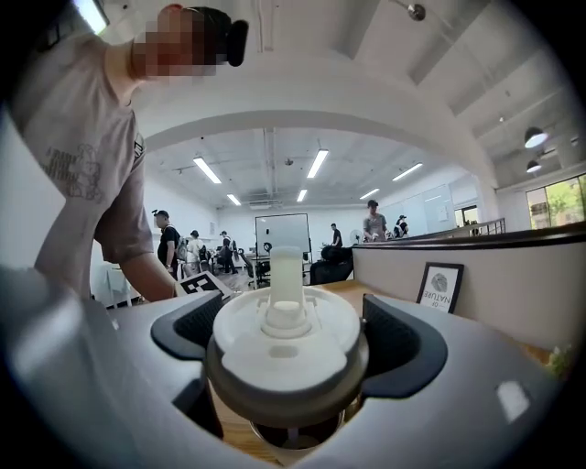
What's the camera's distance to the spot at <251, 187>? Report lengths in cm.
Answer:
522.3
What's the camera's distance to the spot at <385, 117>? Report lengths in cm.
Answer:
108.8
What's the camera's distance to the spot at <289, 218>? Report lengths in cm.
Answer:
316.4
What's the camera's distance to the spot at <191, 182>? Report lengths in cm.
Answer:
384.9
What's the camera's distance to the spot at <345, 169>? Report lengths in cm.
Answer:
450.5
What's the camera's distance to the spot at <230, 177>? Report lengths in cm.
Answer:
426.6
